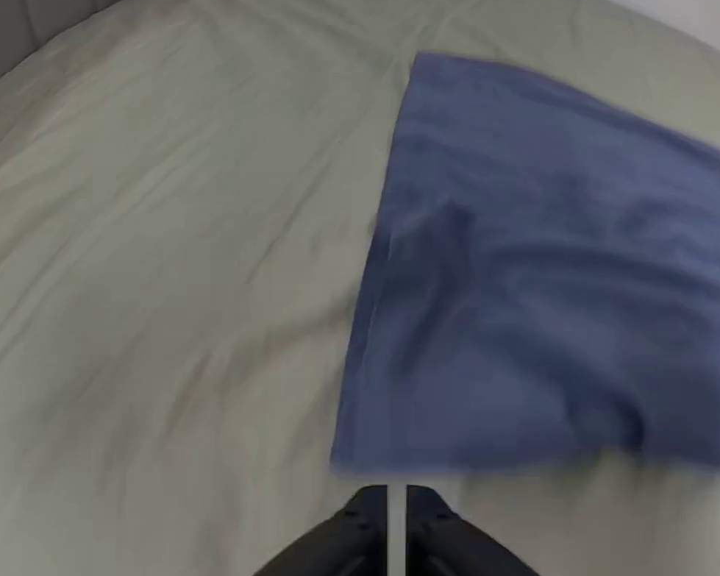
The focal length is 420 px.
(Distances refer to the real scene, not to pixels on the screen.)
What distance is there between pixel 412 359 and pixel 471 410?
3.5 cm

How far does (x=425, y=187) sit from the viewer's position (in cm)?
25.1

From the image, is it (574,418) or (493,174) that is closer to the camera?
(574,418)

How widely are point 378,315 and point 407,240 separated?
51 millimetres

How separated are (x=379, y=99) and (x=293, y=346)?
221mm

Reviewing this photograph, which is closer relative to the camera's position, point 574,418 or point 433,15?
point 574,418

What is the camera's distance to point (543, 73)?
0.375m

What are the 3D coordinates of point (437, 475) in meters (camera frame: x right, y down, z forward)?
(0.030, 0.075, 0.153)

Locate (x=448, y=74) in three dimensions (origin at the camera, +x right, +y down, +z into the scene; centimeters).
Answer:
(7.7, -19.6, 34.5)

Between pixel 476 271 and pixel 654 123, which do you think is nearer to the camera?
pixel 476 271

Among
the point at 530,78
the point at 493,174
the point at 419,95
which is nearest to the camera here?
the point at 493,174

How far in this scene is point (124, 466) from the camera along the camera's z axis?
0.493ft

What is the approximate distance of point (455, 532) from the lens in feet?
0.248

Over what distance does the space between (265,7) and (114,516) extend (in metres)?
0.545

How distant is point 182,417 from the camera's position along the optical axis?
16.5cm

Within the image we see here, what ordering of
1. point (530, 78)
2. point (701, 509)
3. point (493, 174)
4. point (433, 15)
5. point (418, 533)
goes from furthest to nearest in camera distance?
point (433, 15) > point (530, 78) > point (493, 174) > point (701, 509) > point (418, 533)

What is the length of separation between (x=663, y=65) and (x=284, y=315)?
68.2 cm

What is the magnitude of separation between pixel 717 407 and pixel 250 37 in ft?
1.669

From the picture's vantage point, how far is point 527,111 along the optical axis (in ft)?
1.046

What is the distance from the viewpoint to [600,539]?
135 millimetres

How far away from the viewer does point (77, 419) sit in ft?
0.526

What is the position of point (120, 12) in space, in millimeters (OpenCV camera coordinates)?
(-381, -427, 494)

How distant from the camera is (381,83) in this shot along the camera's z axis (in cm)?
32.8
